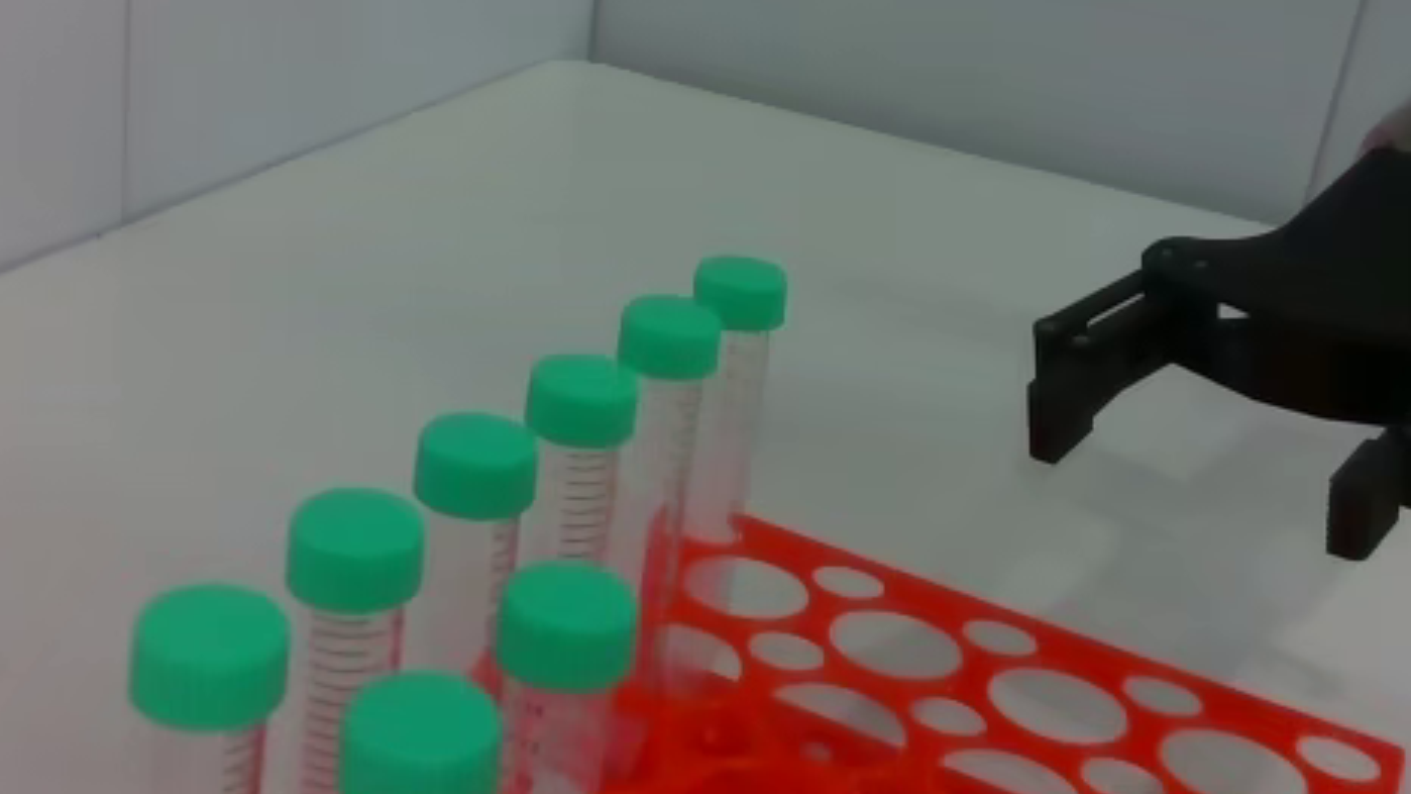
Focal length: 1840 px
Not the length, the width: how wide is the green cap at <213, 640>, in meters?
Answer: 0.020 metres
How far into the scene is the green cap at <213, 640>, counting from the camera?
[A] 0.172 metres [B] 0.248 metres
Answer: [B] 0.248 metres
